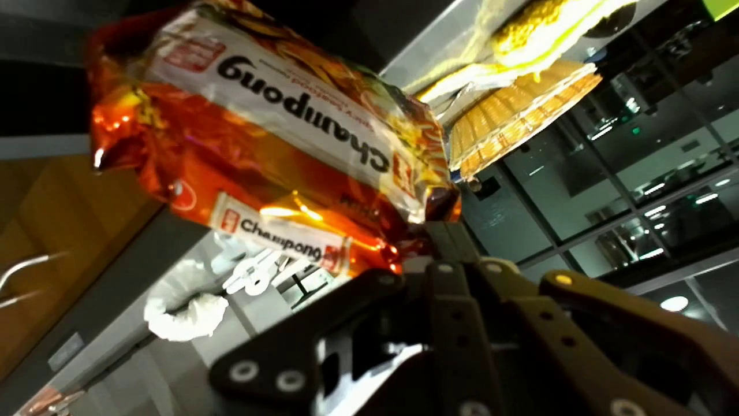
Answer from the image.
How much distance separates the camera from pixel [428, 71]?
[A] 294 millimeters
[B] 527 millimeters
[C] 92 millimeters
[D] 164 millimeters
[A]
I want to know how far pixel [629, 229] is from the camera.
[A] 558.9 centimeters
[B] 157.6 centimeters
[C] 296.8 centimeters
[A]
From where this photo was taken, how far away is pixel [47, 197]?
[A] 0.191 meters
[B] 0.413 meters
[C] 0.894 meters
[B]
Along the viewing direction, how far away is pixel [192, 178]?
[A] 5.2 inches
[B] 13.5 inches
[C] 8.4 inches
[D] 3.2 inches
[A]
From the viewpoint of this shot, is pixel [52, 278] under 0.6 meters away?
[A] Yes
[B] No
[A]
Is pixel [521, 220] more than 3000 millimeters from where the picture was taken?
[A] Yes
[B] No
[A]
